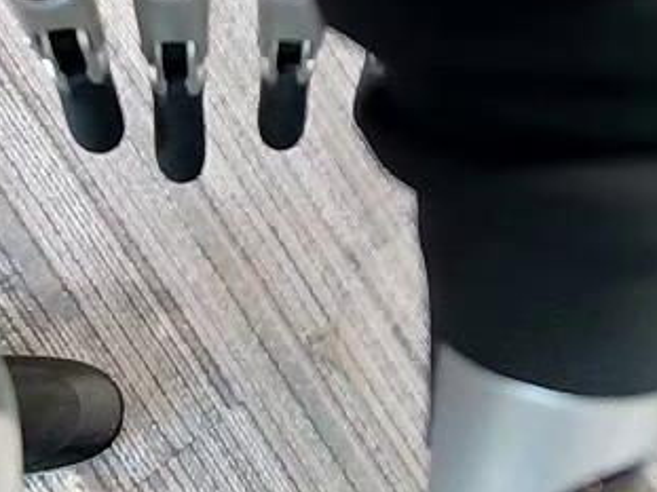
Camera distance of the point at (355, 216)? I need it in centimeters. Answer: Roughly 50.3 cm
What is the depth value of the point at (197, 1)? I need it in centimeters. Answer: Roughly 13.7 cm
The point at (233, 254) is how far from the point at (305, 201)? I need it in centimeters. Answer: Roughly 7.5 cm
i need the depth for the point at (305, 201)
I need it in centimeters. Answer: Roughly 48.3 cm
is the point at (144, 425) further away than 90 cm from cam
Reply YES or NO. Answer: NO
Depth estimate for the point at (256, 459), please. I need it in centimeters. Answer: Roughly 41.3 cm
